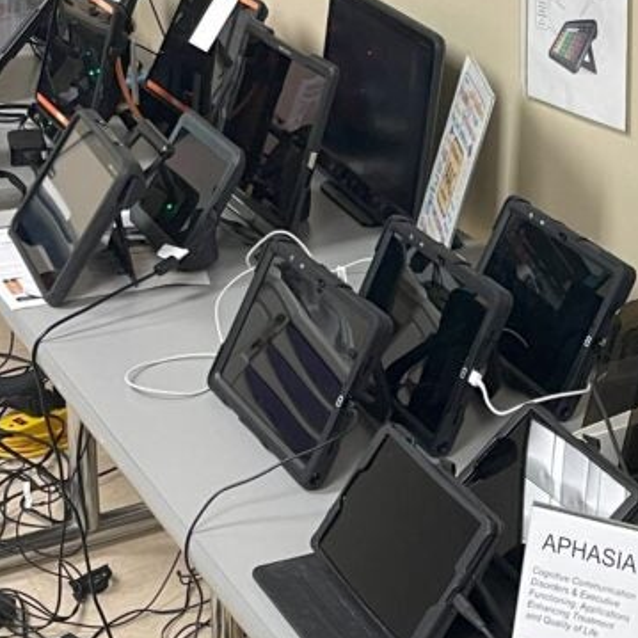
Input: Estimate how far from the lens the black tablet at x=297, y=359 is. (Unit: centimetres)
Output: That's 236.2 cm.
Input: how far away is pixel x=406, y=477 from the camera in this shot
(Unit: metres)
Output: About 2.116 m.
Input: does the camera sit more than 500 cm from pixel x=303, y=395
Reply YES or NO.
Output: NO
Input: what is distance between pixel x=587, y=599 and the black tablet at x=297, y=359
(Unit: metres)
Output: Around 0.576 m, point to point.
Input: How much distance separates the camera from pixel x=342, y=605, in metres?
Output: About 2.084 m from the camera.
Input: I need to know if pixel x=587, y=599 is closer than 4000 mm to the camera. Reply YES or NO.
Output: YES
